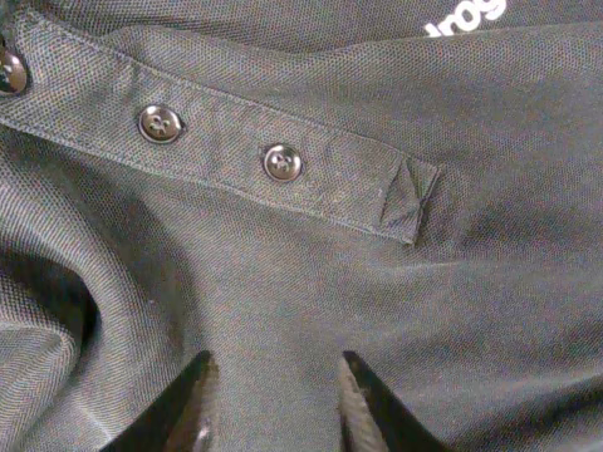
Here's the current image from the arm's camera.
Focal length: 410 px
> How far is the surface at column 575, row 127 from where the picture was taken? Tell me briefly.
About 15 centimetres.
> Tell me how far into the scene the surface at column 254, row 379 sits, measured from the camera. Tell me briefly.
I'd estimate 15 centimetres.
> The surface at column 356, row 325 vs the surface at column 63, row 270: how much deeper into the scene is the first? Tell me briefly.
The surface at column 356, row 325 sits 4 centimetres further back.
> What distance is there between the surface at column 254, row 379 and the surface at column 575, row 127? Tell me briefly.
They're about 15 centimetres apart.
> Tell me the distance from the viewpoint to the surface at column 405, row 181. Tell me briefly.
I'd say 14 centimetres.
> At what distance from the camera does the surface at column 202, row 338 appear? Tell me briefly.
That's 14 centimetres.
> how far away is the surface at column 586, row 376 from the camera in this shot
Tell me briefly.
The depth is 17 centimetres.
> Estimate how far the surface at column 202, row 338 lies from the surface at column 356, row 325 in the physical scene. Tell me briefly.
Estimated: 5 centimetres.
